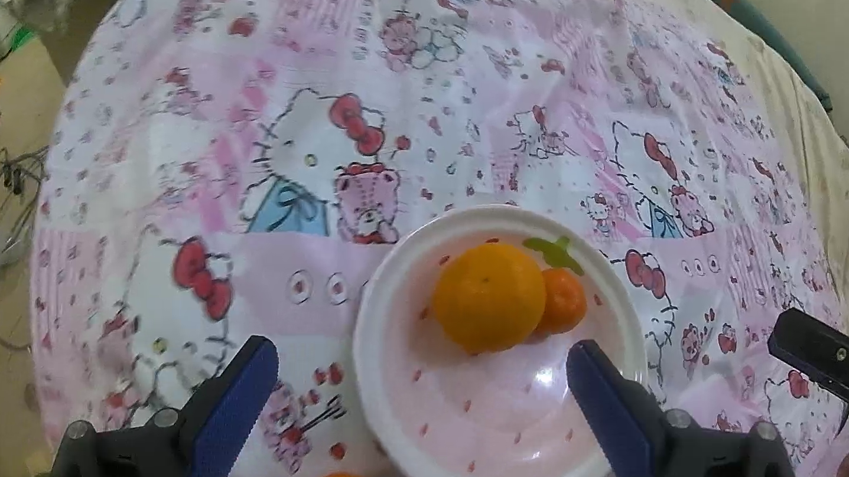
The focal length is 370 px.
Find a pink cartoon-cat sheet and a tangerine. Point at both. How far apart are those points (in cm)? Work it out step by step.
Pink cartoon-cat sheet: pixel (328, 72), depth ~ 28.2 cm
Tangerine: pixel (489, 297), depth ~ 19.0 cm
Difference in the image plane ~ 20.8 cm
Depth difference = 28.2 - 19.0 = 9.2 cm
Total distance = sqrt(difference in the image plane**2 + depth difference**2) = sqrt(20.8**2 + 9.2**2) = 22.7 cm
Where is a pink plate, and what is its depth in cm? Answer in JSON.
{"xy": [489, 433], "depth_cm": 19.6}
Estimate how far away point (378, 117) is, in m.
0.268
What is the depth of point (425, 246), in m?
0.224
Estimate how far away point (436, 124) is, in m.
0.269
